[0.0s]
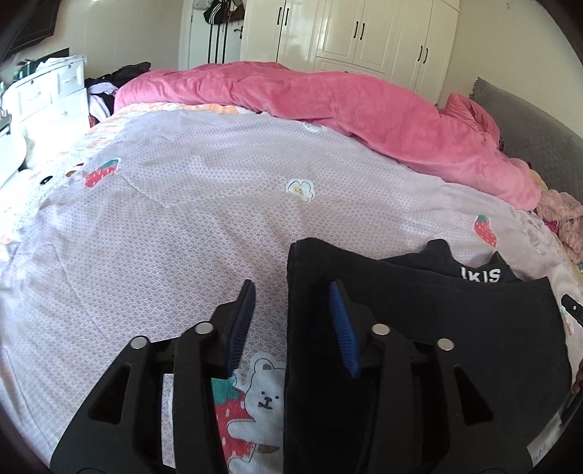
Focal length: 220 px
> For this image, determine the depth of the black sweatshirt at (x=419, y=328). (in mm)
The depth is 128 mm.
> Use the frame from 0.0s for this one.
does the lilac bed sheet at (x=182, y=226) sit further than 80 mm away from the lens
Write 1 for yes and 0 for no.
1
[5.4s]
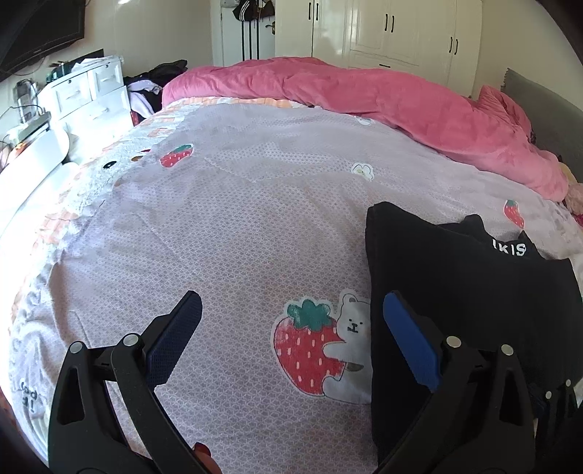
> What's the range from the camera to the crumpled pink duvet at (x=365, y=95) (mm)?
I'd estimate 439 mm.
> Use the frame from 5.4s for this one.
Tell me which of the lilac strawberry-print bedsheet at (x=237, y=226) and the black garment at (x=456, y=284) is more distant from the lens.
The lilac strawberry-print bedsheet is the more distant one.
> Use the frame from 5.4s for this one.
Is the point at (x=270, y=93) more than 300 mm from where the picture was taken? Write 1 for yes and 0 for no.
1
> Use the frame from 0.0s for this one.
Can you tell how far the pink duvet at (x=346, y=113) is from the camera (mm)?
Depth: 403 mm.
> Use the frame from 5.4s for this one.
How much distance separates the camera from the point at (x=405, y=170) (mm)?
The depth is 300 mm.
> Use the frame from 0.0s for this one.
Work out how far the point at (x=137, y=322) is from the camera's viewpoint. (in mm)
I'd estimate 118 mm.
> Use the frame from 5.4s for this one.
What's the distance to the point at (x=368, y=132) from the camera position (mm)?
Looks like 370 mm.
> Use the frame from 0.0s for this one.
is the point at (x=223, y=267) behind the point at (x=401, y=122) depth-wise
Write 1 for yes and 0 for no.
0
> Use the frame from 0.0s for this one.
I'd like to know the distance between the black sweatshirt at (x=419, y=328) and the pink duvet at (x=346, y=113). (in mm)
The distance is about 415 mm.
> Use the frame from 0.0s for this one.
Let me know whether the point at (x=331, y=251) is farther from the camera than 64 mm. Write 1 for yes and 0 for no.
1
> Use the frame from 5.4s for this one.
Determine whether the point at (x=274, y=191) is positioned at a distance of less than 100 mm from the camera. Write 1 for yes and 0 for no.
0
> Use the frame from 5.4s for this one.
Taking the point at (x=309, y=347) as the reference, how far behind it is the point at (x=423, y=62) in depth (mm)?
The point at (x=423, y=62) is 1478 mm farther back.
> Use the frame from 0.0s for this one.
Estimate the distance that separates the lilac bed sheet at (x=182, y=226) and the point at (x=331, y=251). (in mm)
Close to 128 mm.
